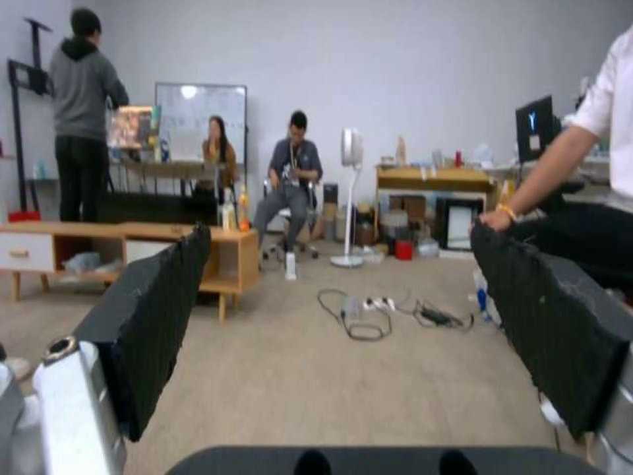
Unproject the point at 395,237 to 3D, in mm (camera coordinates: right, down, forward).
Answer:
(888, 7, 3698)

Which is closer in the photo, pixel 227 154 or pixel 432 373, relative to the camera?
pixel 432 373

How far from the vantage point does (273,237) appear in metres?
4.122

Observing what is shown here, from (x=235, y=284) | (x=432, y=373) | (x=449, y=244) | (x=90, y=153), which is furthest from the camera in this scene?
(x=449, y=244)

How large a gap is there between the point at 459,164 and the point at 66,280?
383.8 cm

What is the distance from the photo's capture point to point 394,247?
357.4 centimetres

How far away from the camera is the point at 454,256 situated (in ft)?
11.801

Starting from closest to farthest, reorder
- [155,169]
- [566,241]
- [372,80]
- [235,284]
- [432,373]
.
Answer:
[566,241] → [432,373] → [235,284] → [155,169] → [372,80]

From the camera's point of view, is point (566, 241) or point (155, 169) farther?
point (155, 169)

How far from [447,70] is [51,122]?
4.856 meters

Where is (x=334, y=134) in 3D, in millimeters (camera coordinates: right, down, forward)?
(227, -1085, 4583)

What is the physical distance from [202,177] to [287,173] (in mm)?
875

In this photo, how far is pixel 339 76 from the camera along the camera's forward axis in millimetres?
4506

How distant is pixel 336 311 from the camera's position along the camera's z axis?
6.863ft

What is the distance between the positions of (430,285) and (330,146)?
8.095ft

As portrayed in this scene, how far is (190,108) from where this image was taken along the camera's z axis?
461.4 centimetres

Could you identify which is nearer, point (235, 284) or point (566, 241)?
point (566, 241)

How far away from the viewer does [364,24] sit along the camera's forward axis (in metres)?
4.409

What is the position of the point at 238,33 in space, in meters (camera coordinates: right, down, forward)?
(-1.158, -2.191, 4.606)

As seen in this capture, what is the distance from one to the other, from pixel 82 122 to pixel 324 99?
9.626 feet

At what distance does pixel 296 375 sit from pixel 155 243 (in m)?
1.079

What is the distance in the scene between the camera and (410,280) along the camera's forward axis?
8.965 ft

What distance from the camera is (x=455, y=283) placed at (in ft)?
8.862
